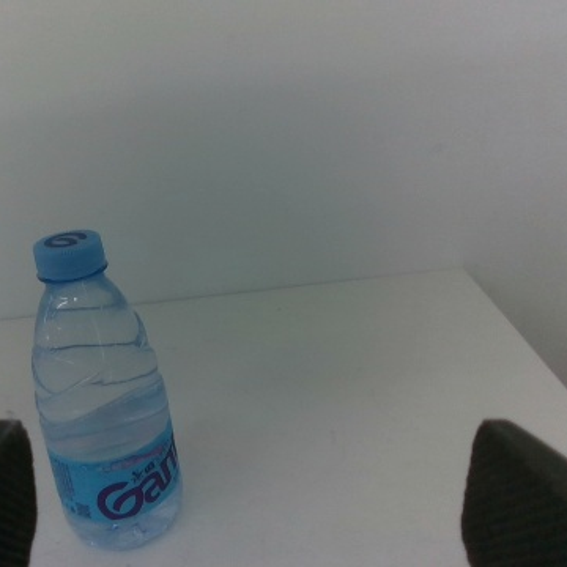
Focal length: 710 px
<question>Looking down the gripper's axis, how far ahead of the tips is the bottle at (98,383)?
(A) 40.6 cm
(B) 20.3 cm</question>
<answer>(B)</answer>
<question>Looking at this frame, should the TCP go left to align with the bottle at (98,383)?
(A) Yes
(B) No</question>
<answer>(A)</answer>
